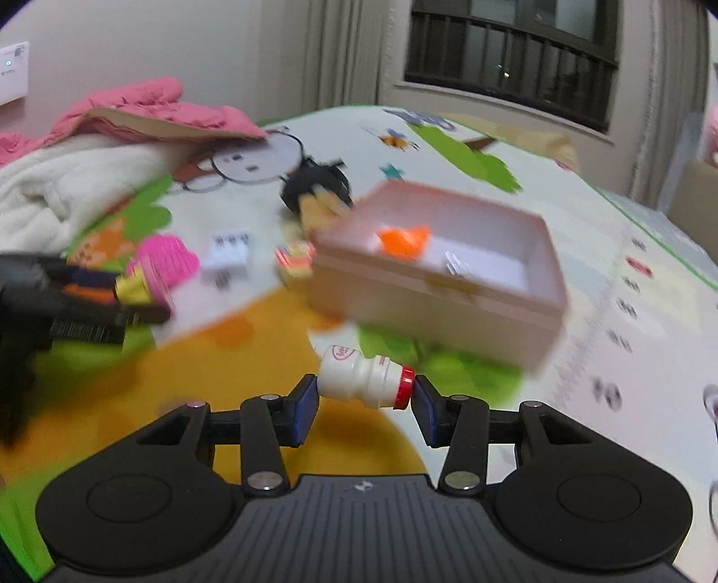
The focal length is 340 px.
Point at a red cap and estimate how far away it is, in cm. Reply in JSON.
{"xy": [407, 373], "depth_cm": 13.2}
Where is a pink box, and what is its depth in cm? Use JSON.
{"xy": [502, 310], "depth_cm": 21.7}
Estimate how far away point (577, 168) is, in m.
0.720
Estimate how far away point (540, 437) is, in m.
0.067
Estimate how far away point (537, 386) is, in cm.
22.6
